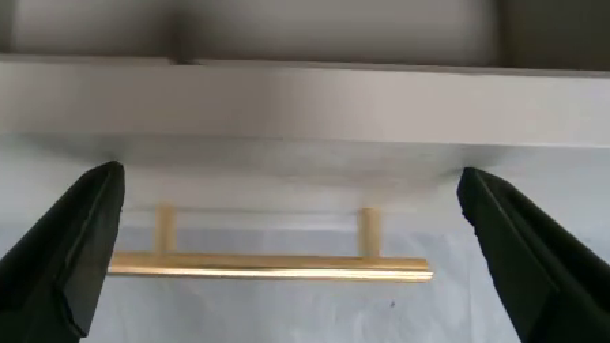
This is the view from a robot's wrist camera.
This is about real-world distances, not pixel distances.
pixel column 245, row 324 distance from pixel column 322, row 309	46 millimetres
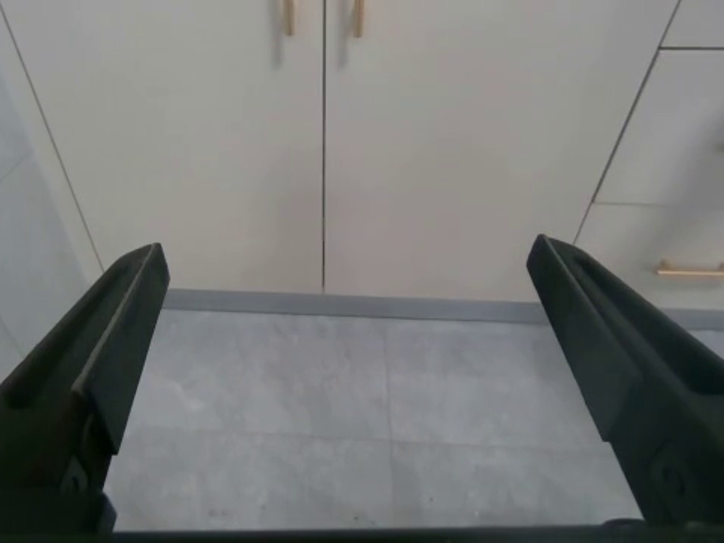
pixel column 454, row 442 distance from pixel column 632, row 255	433 millimetres
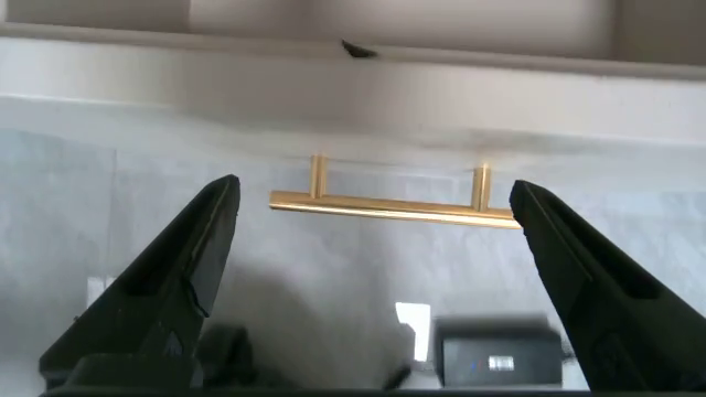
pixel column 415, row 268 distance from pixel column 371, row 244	42 millimetres
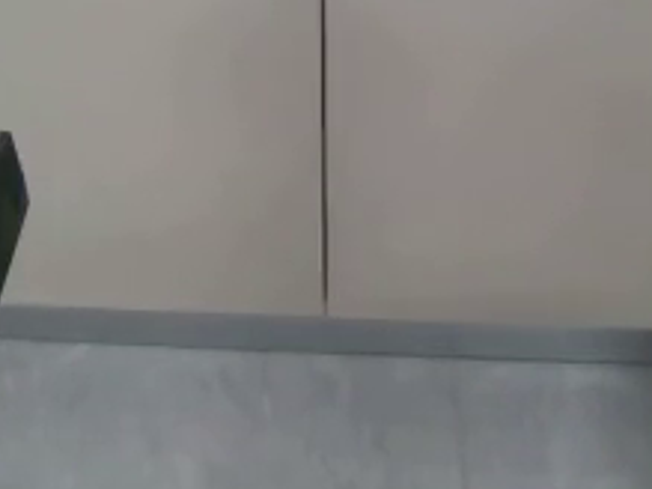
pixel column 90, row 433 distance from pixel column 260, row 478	168 millimetres
